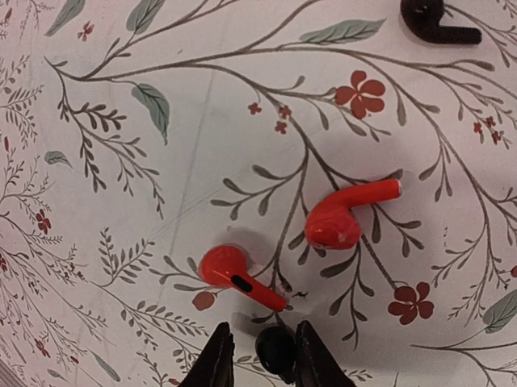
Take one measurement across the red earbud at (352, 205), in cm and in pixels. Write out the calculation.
True size ≈ 2.6 cm
Endpoints: (315, 247), (374, 182)
Size in the image = √((374 - 315)² + (247 - 182)²) = 88 px
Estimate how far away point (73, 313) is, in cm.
12.4
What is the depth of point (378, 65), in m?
0.076
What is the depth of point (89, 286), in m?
0.116
